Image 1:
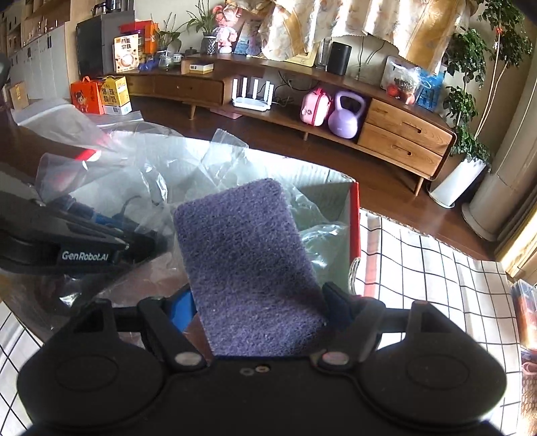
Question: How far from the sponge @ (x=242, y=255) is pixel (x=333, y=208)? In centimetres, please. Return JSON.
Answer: {"result_cm": 14.3}

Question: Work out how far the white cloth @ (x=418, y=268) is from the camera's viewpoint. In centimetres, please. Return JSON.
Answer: {"result_cm": 29.5}

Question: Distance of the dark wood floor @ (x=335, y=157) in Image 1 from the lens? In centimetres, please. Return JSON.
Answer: {"result_cm": 144.7}

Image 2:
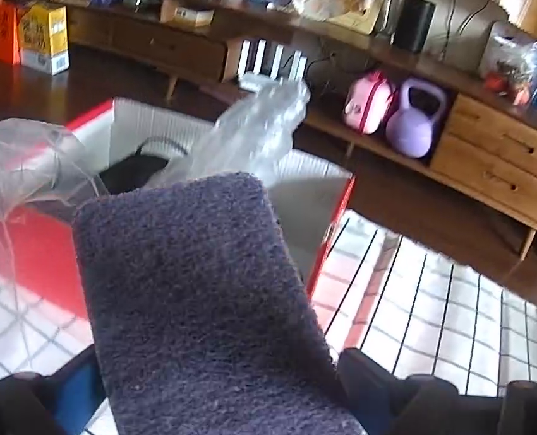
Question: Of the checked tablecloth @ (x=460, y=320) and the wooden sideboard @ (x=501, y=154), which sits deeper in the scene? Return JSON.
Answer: {"result": "wooden sideboard"}

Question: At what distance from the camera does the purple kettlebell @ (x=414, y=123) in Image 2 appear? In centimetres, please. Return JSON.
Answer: {"result_cm": 155.1}

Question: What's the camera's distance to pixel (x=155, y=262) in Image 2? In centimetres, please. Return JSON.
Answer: {"result_cm": 12.3}

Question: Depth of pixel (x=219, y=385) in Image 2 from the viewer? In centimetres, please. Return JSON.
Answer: {"result_cm": 11.2}

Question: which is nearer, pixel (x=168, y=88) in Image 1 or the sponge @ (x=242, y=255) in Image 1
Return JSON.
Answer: {"result": "sponge @ (x=242, y=255) in Image 1"}

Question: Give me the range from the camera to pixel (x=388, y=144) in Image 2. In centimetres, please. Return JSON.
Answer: {"result_cm": 164.7}

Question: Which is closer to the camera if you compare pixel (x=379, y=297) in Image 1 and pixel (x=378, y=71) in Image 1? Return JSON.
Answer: {"result": "pixel (x=379, y=297) in Image 1"}

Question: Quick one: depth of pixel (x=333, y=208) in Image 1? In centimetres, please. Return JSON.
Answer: {"result_cm": 23.7}

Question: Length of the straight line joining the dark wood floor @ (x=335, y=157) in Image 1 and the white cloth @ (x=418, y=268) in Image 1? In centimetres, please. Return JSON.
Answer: {"result_cm": 127.3}

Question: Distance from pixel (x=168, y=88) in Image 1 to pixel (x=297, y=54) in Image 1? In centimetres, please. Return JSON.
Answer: {"result_cm": 89.1}

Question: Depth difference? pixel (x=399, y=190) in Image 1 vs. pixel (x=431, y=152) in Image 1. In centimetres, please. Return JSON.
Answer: {"result_cm": 23.0}

